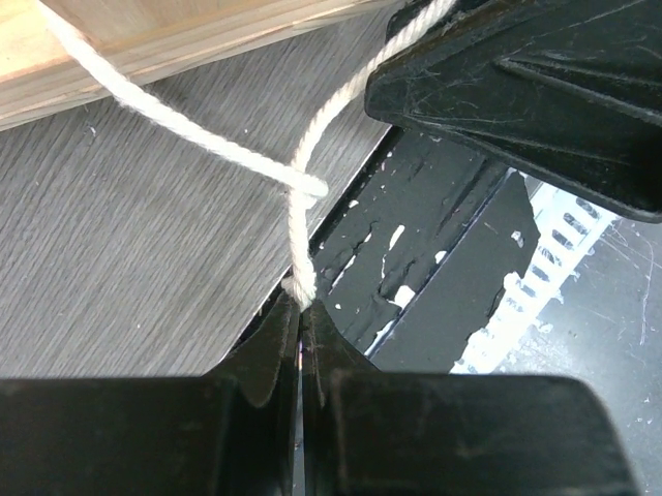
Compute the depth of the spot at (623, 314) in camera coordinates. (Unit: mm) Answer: I'd say 270 mm.
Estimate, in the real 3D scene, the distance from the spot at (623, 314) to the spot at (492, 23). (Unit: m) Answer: About 0.23 m.
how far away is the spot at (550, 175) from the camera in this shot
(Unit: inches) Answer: Estimated at 5 in.
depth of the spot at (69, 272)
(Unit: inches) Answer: Estimated at 9 in.
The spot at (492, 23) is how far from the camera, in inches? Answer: Looks like 4 in.
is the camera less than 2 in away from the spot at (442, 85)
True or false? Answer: False
